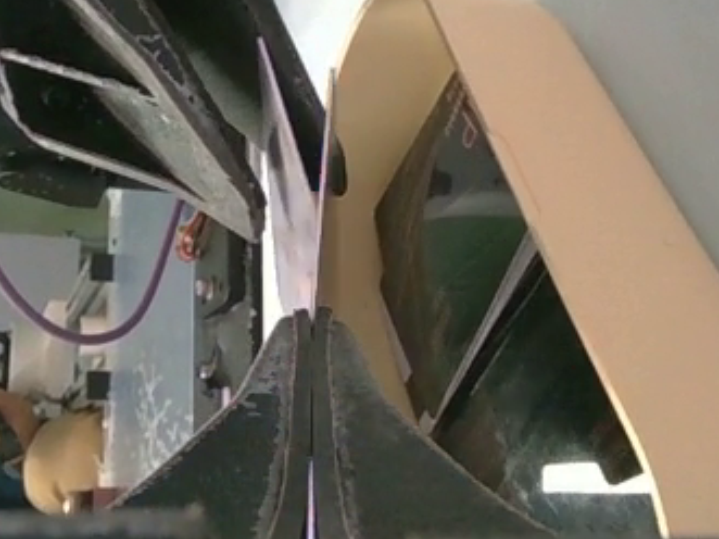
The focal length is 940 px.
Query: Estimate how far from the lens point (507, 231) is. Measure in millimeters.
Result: Somewhere near 214 millimeters.
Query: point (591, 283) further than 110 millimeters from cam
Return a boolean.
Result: True
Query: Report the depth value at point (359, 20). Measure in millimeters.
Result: Its depth is about 253 millimeters.
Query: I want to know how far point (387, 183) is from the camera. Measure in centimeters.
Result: It's about 28.6 centimeters away.
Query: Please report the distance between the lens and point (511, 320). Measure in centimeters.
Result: 21.4 centimeters, roughly.
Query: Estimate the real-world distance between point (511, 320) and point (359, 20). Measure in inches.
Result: Straight line: 3.7 inches.
